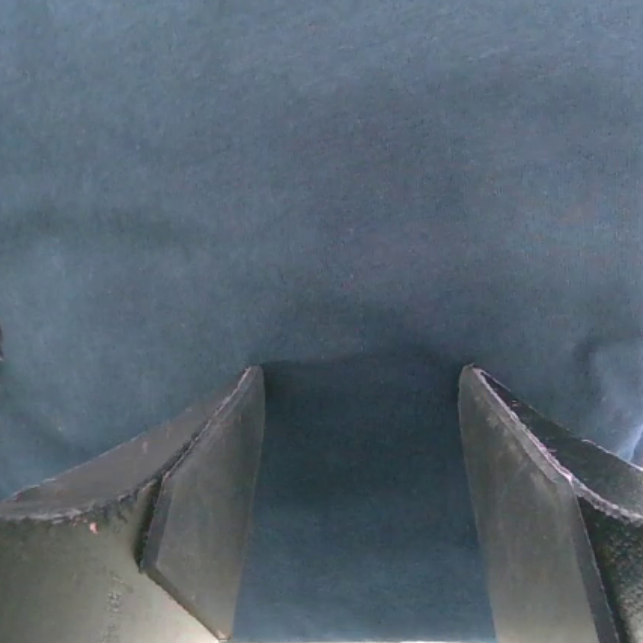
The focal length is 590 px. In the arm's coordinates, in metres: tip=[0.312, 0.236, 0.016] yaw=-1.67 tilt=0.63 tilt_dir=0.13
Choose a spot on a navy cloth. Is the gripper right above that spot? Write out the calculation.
Navy cloth: pixel (362, 169)
Spot straight below the gripper: (360, 384)
Error right in the image ≈ 0.002 m
Error up in the image ≈ 0.053 m
Image right, in the arm's axes = (cos(yaw), sin(yaw)) = (cos(-1.67), sin(-1.67)) = (-0.099, -0.995)
Image up, in the arm's axes = (-sin(yaw), cos(yaw)) = (0.995, -0.099)
Move = error right × image right + error up × image up = 0.002 × (-0.099, -0.995) + 0.053 × (0.995, -0.099) = (0.053, -0.007) m
Goal = tip + move = (0.312, 0.236) + (0.053, -0.007) = (0.365, 0.229) m
Distance to move = √(0.053² + (-0.007)²) = 0.053 m
Lined up (within 0.02 m)? 0.053 ≥ 0.02, so no
